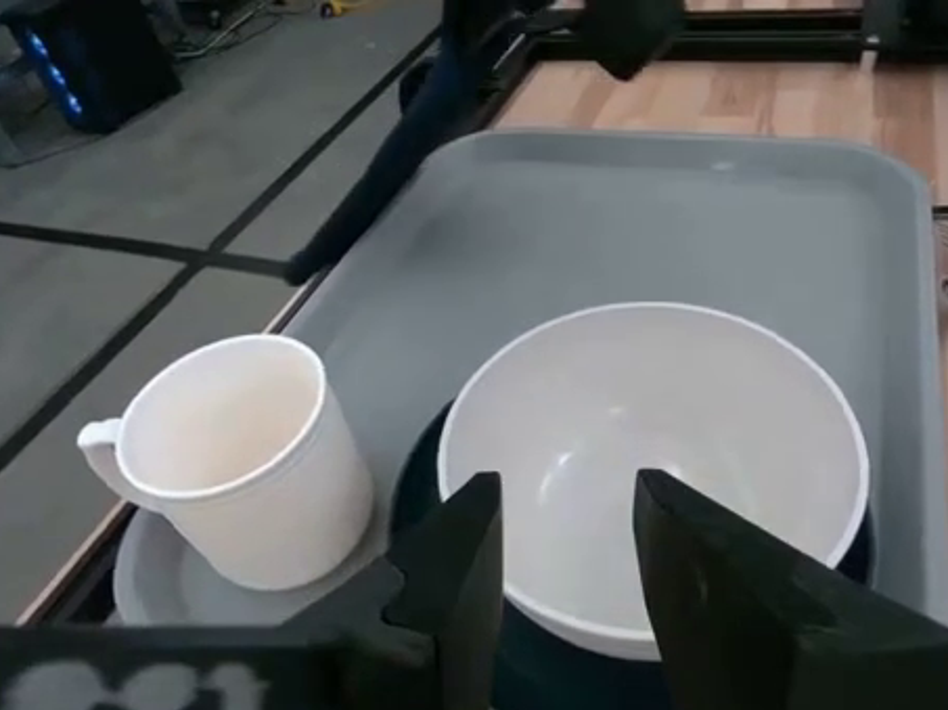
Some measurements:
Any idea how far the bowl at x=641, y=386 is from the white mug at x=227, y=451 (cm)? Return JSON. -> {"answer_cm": 19.2}
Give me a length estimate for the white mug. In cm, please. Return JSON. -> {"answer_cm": 11.4}
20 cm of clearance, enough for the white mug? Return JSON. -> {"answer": true}
